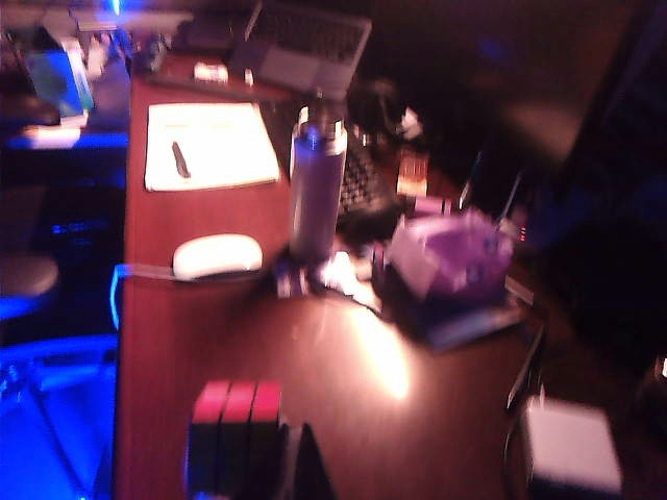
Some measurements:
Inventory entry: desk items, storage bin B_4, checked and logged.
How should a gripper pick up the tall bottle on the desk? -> Grip it around the middle of its body and keep it upright in case it holds liquid.
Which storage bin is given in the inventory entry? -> Bin B_4
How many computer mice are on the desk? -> There is one computer mouse.
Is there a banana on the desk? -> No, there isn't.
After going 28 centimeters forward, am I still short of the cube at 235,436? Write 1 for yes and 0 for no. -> 0
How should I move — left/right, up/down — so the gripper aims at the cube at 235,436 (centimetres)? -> left 6.2 centimeters, then down 18.4 centimeters
